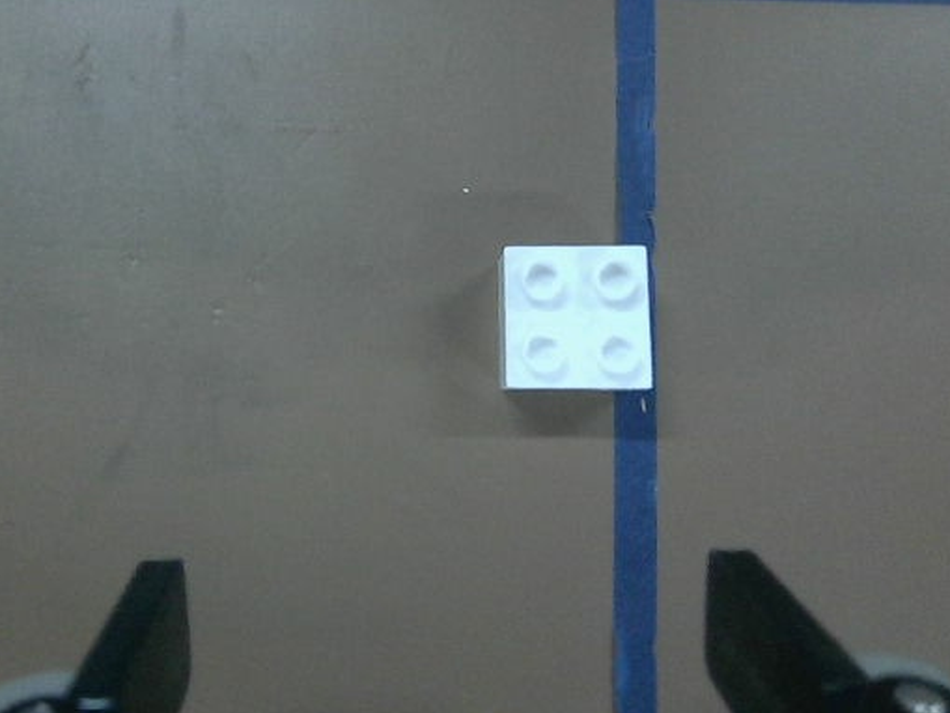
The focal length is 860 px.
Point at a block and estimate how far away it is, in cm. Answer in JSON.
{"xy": [573, 303], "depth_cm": 19.4}
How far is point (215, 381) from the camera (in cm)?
21.4
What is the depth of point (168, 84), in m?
0.227
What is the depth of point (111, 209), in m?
0.222
